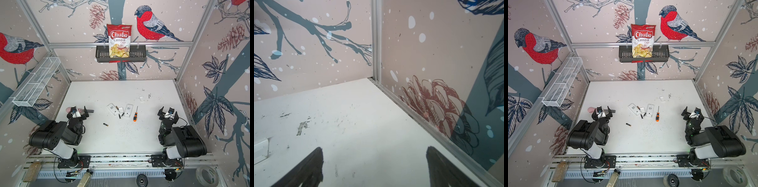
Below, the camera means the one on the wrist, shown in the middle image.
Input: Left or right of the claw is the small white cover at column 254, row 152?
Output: For the small white cover at column 254, row 152, it's left.
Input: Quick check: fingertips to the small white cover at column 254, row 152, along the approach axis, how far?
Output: 3.4 in ahead.
